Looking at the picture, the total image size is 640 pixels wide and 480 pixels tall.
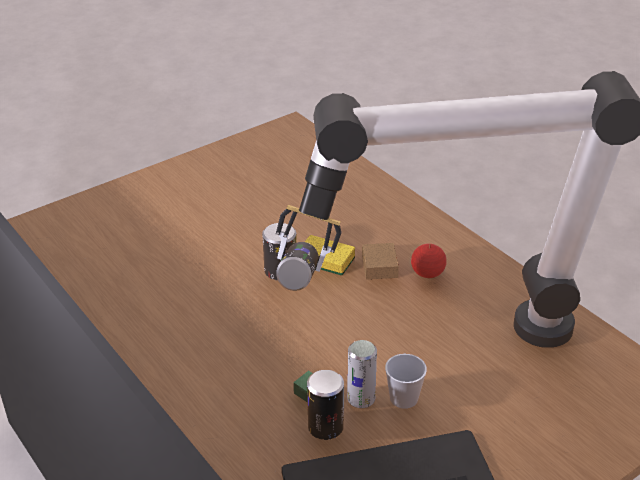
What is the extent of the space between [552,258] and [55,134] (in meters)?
2.574

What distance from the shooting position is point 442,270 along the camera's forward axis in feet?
6.888

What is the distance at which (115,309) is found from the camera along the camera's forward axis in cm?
205.2

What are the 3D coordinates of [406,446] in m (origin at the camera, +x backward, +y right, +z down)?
(-1.730, 0.156, 0.372)

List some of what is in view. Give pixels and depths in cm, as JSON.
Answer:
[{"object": "can", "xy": [362, 373], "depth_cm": 175.9}, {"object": "box", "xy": [380, 261], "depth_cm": 212.1}]

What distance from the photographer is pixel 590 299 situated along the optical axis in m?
3.041

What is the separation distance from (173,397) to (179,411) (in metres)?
0.039

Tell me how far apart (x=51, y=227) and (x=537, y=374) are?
3.864 ft

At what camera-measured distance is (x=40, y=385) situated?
2059mm

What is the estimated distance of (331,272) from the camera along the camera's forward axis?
7.029 ft

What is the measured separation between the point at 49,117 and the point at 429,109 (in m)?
2.646

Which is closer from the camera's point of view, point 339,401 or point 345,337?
point 339,401

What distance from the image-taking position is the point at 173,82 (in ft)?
13.853

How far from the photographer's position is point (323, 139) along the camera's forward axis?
5.654 ft

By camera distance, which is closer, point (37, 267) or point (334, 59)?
point (37, 267)

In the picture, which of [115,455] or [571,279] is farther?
[571,279]

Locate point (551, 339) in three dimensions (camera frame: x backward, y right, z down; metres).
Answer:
(-1.928, 0.464, 0.200)

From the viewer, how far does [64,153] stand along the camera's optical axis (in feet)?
12.346
